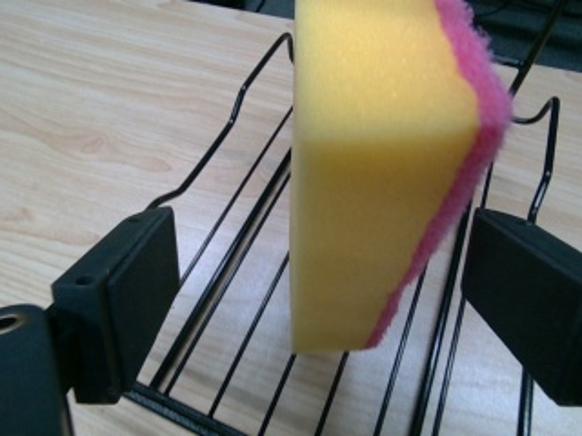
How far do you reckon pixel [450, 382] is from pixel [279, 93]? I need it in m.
about 0.207 m
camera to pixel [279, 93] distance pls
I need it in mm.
about 278 mm
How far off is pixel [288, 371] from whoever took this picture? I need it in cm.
about 17.2 cm
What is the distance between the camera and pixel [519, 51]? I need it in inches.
about 53.3 in
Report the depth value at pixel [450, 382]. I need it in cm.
about 16.9 cm
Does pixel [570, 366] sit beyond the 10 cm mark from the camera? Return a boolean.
false
